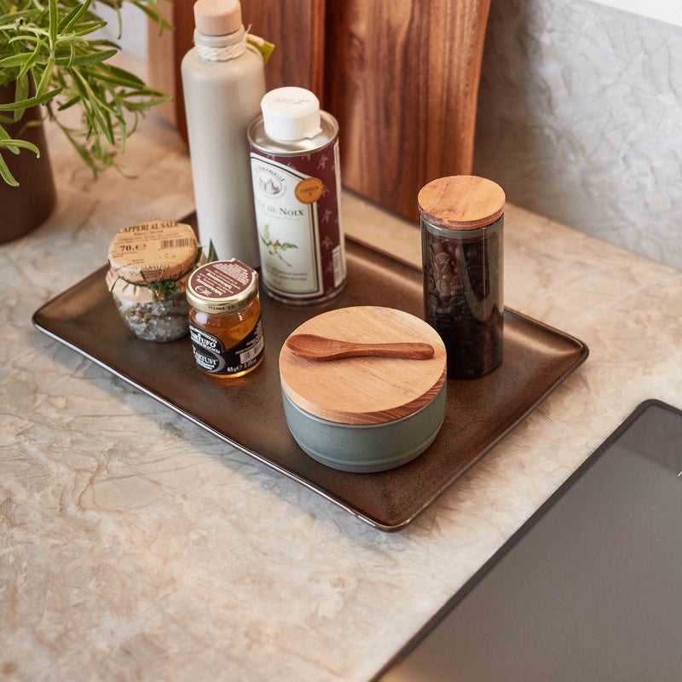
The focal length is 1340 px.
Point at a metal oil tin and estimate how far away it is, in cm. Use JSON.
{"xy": [299, 213], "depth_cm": 91.7}
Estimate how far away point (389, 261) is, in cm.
100.2
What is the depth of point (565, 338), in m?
0.91
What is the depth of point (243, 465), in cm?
86.1
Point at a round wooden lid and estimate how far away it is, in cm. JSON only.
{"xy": [365, 374], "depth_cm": 82.2}
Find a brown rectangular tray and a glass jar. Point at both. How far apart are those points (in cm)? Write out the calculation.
Brown rectangular tray: at (263, 398), depth ≈ 90.0 cm
Glass jar: at (465, 271), depth ≈ 84.1 cm
Offset in the image plane ≈ 15.4 cm
Depth offset = 90.0 - 84.1 = 5.9 cm
Total distance = √(offset in the image plane² + depth offset²) = √(15.4² + 5.9²) = 16.5 cm
